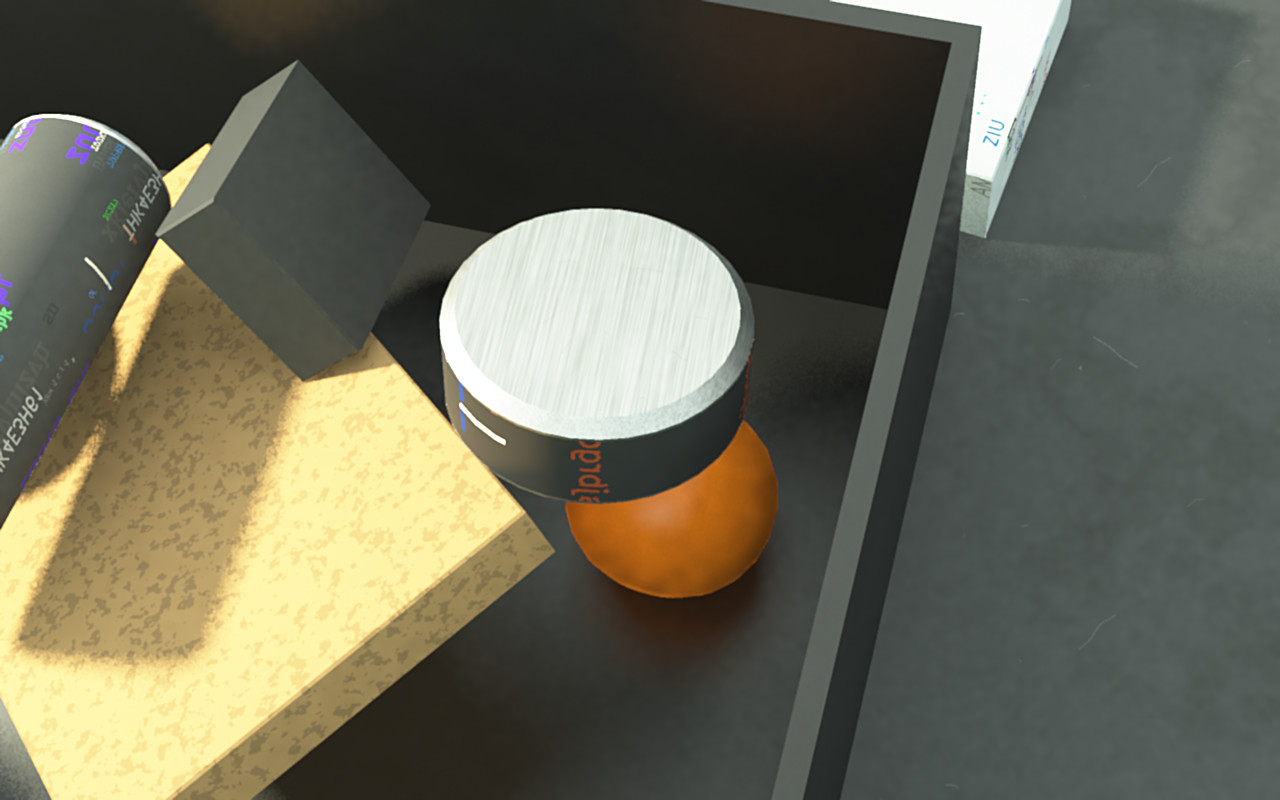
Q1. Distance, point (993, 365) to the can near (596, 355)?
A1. 21.9 cm

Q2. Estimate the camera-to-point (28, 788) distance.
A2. 69.5 cm

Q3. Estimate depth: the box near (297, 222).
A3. 60.9 cm

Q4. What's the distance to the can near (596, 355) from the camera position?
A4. 56.1 cm

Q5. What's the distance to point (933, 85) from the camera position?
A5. 61.2 cm

